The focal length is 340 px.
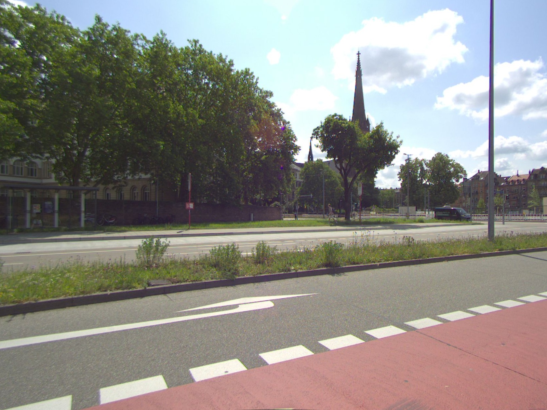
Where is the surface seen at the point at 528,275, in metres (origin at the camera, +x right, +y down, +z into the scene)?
(5.59, 1.50, 7.27)

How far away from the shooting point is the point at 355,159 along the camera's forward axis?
35.2m

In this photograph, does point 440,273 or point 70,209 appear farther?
point 70,209

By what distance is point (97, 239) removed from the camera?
16351 millimetres

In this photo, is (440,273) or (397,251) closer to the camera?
(440,273)

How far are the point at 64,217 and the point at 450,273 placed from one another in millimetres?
29106

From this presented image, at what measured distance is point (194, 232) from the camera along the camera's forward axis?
19.6m

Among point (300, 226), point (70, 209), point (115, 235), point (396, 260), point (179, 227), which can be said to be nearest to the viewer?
point (396, 260)

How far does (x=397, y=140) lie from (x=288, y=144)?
16737mm

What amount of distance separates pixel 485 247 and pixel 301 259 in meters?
7.04

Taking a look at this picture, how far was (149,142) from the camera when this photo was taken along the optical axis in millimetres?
26843

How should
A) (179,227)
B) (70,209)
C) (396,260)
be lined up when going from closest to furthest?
(396,260), (179,227), (70,209)

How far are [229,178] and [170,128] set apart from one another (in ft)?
36.3

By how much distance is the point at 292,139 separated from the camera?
1863 inches

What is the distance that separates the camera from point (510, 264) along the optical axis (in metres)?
8.63

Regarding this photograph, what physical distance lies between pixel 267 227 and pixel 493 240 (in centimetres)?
1370

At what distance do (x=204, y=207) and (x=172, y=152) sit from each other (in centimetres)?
1247

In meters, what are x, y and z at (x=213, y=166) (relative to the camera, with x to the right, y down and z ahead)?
(-7.20, -4.36, 40.35)

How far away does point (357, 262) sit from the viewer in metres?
8.03

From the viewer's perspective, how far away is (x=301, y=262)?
768 cm

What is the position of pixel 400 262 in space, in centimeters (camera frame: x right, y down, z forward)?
(330, 143, 867)

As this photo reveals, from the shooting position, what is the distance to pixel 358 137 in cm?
3303
